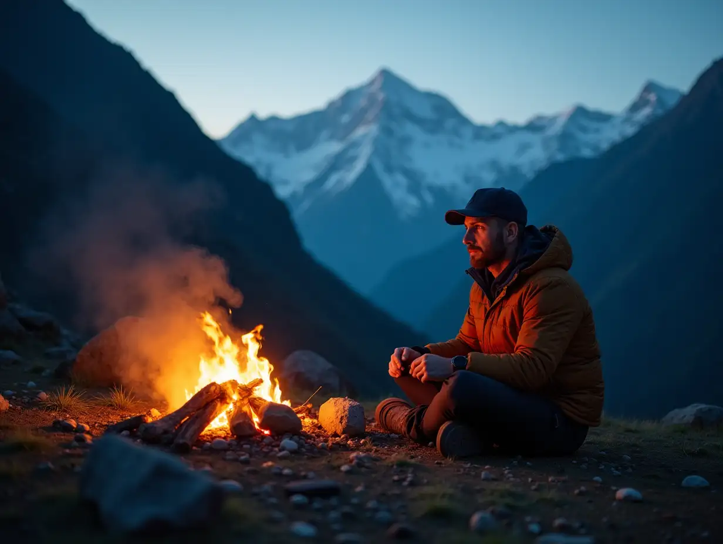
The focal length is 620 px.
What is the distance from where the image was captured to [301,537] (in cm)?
313

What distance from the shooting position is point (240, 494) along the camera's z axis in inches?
149

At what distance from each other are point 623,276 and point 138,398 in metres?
79.9

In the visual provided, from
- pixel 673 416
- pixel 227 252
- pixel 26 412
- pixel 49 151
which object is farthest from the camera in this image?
pixel 227 252

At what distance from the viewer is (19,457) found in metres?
4.13

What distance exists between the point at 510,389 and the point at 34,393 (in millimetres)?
5404

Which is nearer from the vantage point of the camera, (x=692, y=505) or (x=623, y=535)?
(x=623, y=535)

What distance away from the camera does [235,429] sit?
18.2ft

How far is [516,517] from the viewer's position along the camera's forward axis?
12.1ft

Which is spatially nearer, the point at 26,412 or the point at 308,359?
the point at 26,412

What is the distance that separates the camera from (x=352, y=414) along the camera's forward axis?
6.08 m

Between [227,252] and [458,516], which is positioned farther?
[227,252]

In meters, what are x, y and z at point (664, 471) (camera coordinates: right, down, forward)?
(2.60, 1.72, 5.35)

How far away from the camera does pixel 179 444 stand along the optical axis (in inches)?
189

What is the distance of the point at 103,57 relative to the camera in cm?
6181

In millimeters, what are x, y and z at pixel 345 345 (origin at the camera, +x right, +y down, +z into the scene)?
(-1390, 6344, 53688)

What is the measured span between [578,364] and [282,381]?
24.6 ft

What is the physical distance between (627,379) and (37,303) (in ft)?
178

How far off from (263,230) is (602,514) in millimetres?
64650

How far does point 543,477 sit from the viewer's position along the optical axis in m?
4.68

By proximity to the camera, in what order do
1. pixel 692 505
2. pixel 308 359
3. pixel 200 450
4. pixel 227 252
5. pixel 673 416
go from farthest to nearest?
pixel 227 252, pixel 308 359, pixel 673 416, pixel 200 450, pixel 692 505

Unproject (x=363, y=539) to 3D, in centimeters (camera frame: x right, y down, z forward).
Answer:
(1, 139, 324)

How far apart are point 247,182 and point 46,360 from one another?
65.0 m
